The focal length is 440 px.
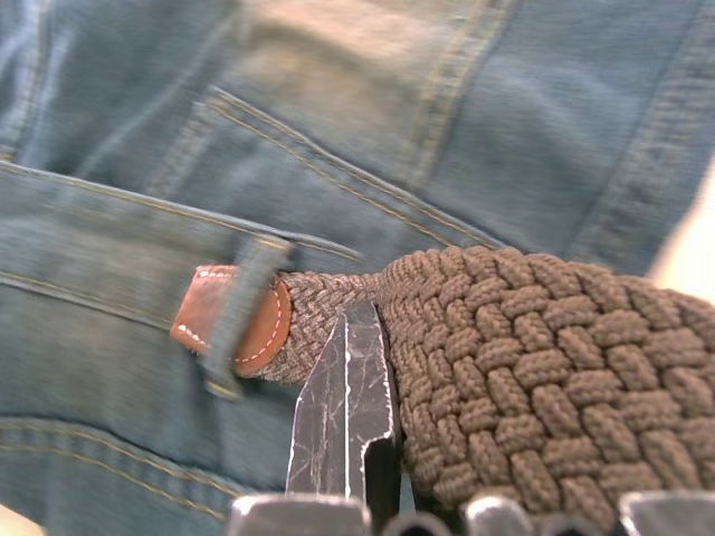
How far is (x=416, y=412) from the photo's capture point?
0.218 feet

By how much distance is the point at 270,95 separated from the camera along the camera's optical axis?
0.165 metres

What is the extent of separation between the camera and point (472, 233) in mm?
137

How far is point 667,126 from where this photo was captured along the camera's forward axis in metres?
0.129

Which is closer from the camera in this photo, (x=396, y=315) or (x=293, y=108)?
(x=396, y=315)

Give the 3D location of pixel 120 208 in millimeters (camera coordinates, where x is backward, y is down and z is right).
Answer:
(-151, -20, -83)

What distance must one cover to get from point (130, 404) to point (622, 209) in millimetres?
159

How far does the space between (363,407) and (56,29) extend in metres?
0.222

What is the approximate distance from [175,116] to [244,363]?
108 mm

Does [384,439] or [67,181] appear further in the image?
[67,181]

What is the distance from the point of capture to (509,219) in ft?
0.444

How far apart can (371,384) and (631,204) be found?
0.102 meters

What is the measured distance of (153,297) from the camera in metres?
0.142

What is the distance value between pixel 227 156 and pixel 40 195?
0.217 feet

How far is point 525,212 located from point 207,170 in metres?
0.114

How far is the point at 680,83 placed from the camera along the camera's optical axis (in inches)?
5.18

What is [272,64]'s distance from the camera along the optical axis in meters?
0.167

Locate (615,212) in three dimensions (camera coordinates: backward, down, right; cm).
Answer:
(-12.6, -1.6, 7.4)

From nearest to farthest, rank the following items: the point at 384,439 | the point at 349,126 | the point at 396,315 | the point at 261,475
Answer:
the point at 384,439 → the point at 396,315 → the point at 261,475 → the point at 349,126

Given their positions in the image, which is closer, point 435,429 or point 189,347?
point 435,429

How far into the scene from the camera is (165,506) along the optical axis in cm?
12.7

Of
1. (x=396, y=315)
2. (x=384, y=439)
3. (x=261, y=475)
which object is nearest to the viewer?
(x=384, y=439)

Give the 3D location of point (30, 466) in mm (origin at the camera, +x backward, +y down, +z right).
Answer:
(-142, 65, -107)
